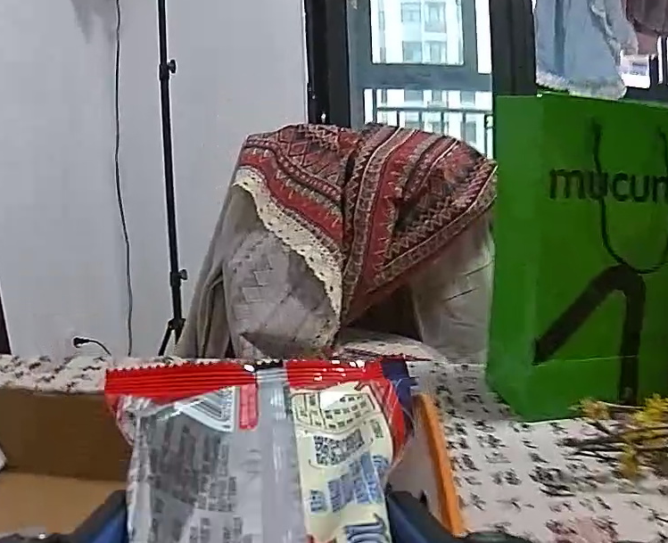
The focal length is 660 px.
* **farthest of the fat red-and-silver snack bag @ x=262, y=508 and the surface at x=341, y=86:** surface at x=341, y=86
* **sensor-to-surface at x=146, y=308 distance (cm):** 188.4
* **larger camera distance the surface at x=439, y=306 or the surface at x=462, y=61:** surface at x=462, y=61
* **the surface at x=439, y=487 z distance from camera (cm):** 30.9
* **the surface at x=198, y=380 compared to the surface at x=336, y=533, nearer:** surface at x=336, y=533
